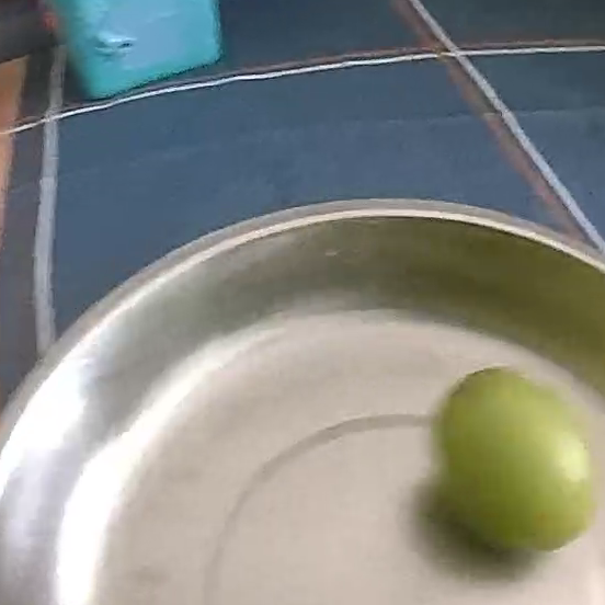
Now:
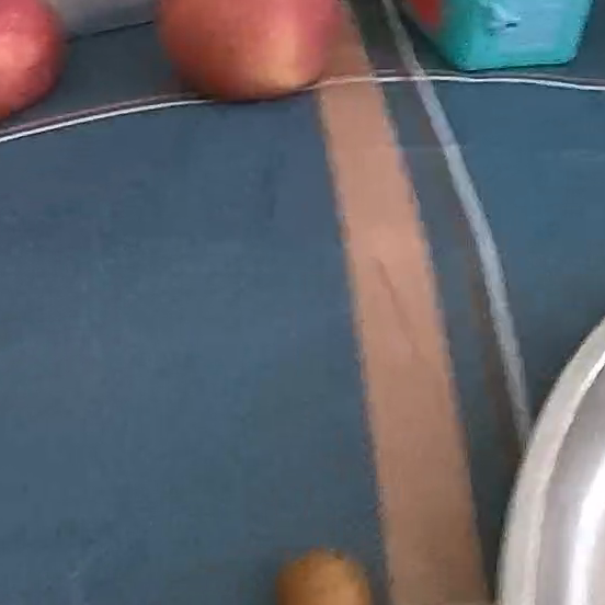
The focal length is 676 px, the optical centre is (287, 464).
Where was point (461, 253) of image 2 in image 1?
[28, 278]
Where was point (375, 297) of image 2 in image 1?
out of view
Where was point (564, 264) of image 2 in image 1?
[123, 264]
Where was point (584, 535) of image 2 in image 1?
[95, 520]
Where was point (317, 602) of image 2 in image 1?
out of view
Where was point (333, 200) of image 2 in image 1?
out of view
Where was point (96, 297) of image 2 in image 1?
out of view
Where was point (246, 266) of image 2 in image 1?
out of view
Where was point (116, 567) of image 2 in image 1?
out of view
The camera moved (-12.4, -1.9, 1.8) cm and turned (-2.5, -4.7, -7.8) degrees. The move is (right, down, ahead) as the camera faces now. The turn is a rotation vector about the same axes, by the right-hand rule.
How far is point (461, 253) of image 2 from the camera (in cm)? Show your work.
Same point in image 1: (28, 278)
Lens distortion: too large to triangulate
Depth by eye ≈ 21.3 cm
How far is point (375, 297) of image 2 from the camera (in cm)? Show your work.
Same point in image 1: out of view, so can't triangulate
Depth by eye ≈ 20.9 cm
